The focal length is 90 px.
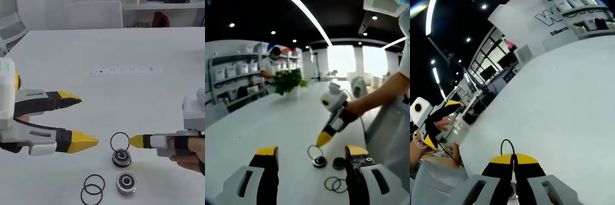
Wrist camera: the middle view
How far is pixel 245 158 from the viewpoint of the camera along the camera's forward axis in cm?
24.5

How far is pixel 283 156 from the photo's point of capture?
274mm

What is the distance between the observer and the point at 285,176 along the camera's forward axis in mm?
197

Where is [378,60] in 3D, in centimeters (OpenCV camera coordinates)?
(400.4, -243.6, 357.6)

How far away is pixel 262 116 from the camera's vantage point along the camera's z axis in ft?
1.974

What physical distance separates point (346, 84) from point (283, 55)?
9.028 ft

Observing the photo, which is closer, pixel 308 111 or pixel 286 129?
pixel 286 129

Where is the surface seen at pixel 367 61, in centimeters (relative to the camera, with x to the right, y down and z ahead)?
(331.8, -232.4, 393.7)

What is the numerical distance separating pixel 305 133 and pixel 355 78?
3.491 feet

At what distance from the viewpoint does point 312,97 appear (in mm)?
900

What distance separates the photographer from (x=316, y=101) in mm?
780

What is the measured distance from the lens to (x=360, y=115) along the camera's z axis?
0.874 ft

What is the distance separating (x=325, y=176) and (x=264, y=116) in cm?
55.3

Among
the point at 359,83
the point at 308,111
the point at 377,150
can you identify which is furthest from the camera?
the point at 359,83

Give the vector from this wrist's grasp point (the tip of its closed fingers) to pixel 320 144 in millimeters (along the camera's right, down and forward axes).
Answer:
(27, 51, 112)

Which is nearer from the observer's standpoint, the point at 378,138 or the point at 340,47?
the point at 378,138

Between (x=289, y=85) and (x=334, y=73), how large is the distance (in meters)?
3.865

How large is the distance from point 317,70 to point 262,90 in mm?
1592

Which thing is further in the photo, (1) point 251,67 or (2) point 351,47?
(2) point 351,47

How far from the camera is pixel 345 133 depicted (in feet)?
1.163

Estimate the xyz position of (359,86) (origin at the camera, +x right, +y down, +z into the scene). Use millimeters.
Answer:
(559, -178, 869)

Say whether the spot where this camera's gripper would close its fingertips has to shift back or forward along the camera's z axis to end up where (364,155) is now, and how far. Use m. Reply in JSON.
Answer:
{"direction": "back", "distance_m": 0.044}

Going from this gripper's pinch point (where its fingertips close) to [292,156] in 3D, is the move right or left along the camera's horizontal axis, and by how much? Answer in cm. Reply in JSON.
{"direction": "left", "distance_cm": 5.9}

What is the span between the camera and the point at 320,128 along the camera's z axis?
0.422 meters

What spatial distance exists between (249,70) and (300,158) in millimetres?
2395

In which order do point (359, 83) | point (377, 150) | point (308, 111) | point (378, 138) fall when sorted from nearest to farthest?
point (377, 150) < point (378, 138) < point (308, 111) < point (359, 83)

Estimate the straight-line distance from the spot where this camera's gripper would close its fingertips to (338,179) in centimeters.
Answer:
17.4
